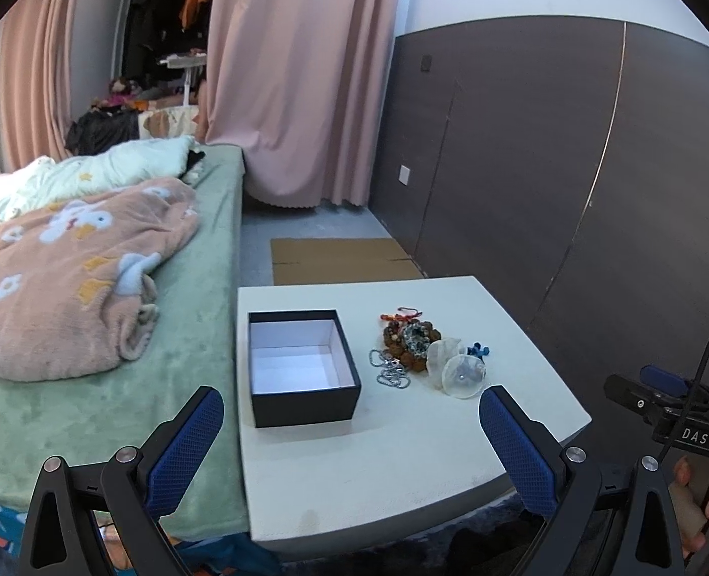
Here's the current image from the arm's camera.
(1) i need the depth for the bed located at (188, 384)
Measure in cm. Number only.
Solution: 29.4
(2) Which is closer to the camera if you compare point (368, 170) and the black box located at (303, 368)?
Solution: black box located at (303, 368)
(3) How far away does point (215, 376) sit from the point where this was shot, in cm? Number only.
Solution: 31.4
(4) How far from the camera would you say point (545, 302) is, in cm? Number only.
Solution: 74.2
